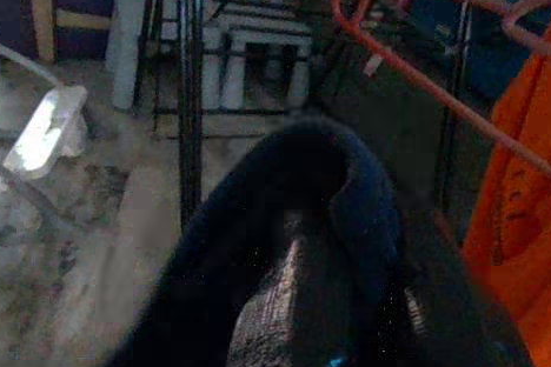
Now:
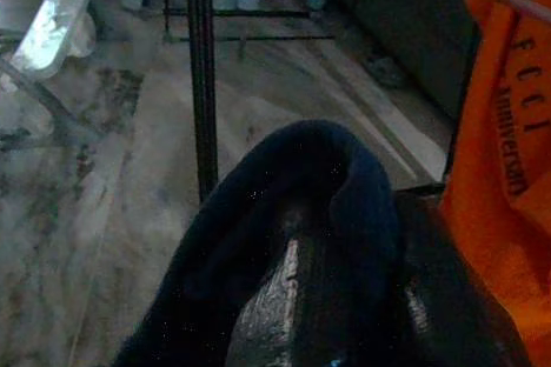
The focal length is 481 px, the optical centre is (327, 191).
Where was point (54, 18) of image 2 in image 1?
[50, 120]
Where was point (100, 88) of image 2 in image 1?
[87, 185]
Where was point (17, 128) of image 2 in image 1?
[3, 225]
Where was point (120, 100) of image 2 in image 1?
[106, 196]
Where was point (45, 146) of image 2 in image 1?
[29, 243]
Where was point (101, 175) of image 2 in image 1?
[83, 271]
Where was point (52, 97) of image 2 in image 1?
[41, 194]
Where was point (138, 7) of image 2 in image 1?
[128, 108]
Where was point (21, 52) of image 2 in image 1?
[14, 152]
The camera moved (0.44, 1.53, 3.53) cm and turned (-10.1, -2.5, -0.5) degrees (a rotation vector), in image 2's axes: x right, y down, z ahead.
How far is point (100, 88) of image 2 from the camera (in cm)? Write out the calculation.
Same point in image 1: (87, 185)
Lens distortion: small
Corrected for the turn = (87, 185) rotated by (10.1, 2.5, 0.5) degrees = (109, 98)
Disparity in y = 98 - 88 = 10 px
Pixels from centre = 98 - 191 = -93 px
Depth = (focal length * move down - pixels from centre * move ahead) / disparity = (481 * 1.53 - (-93) * 3.53) / 10 = (735.93 - (-328.29)) / 10 = 1064.22 / 10 = 106.4 cm
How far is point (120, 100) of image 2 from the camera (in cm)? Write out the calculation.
Same point in image 1: (106, 196)
Lens distortion: small
Corrected for the turn = (106, 196) rotated by (10.1, 2.5, 0.5) degrees = (128, 109)
Disparity in y = 109 - 100 = 9 px, too small to triangulate
Depth: about 103.4 cm
